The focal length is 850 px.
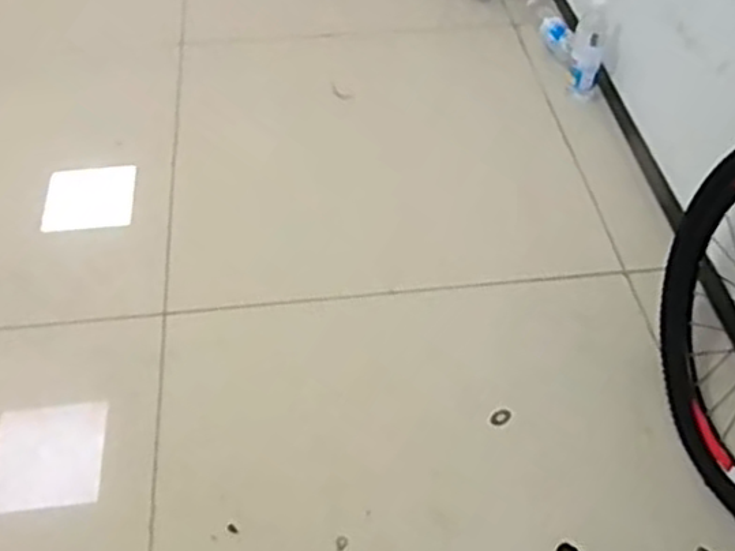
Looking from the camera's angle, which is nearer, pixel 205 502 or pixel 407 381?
pixel 205 502

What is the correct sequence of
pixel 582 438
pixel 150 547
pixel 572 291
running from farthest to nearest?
pixel 572 291
pixel 582 438
pixel 150 547

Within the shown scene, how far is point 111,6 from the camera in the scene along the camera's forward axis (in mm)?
2044

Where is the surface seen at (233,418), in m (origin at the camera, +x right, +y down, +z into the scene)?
(-0.199, 0.209, 1.305)

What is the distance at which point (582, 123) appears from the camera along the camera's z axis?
1.777m

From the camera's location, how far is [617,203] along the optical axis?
1.649 m

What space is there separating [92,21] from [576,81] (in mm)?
1139

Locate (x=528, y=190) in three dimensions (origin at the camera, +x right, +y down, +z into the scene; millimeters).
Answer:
(331, -178, 1729)

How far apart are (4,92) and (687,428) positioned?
4.880 feet

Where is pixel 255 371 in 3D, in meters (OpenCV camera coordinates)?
(-0.175, 0.147, 1.364)

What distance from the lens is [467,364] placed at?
1374 millimetres

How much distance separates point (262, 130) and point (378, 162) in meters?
0.252

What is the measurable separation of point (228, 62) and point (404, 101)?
408mm

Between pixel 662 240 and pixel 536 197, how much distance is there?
0.933ft

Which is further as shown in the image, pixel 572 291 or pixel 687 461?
pixel 572 291

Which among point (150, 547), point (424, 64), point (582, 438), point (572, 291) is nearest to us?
point (150, 547)

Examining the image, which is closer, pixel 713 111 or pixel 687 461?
pixel 687 461

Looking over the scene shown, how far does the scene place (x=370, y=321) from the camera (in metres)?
1.439

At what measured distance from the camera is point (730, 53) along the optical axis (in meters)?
1.334

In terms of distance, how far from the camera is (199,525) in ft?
3.868

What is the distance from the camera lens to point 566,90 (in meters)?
1.826

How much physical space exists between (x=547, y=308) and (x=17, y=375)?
0.854m

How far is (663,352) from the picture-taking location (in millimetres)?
1315
